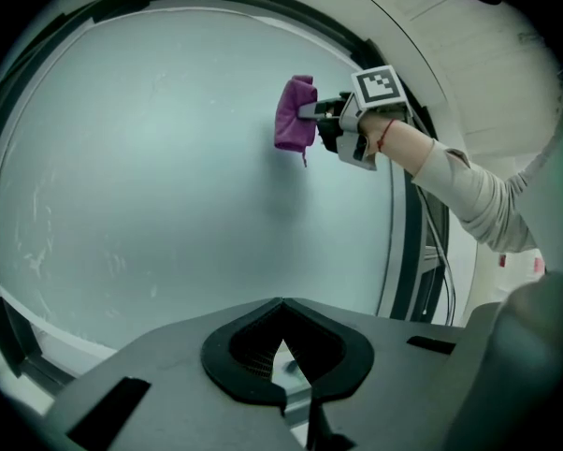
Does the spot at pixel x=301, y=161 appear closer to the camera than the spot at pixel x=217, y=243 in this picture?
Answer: nope
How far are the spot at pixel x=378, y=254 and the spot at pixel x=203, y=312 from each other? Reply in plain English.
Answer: The vector from the spot at pixel x=378, y=254 to the spot at pixel x=203, y=312 has a length of 53.4 cm.
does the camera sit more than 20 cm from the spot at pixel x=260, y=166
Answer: yep
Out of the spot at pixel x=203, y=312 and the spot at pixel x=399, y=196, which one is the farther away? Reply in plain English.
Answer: Depth comparison of the spot at pixel x=203, y=312 and the spot at pixel x=399, y=196: the farther is the spot at pixel x=399, y=196.
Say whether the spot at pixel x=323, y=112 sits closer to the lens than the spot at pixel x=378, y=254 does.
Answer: yep
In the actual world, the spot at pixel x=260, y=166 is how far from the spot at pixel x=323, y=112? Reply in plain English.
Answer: From the spot at pixel x=260, y=166 to the spot at pixel x=323, y=112 it is 15.1 cm.
